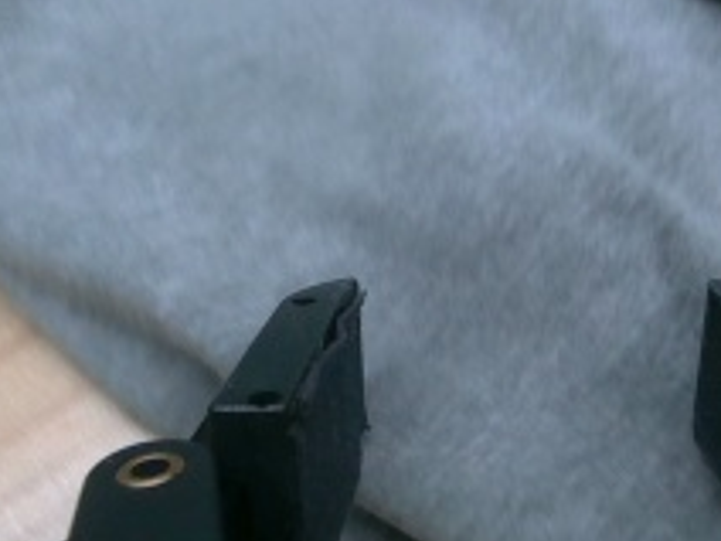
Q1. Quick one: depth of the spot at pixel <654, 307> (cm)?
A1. 10.3

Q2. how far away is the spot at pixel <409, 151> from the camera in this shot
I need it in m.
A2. 0.122

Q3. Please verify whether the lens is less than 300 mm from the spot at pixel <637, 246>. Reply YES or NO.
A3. YES.

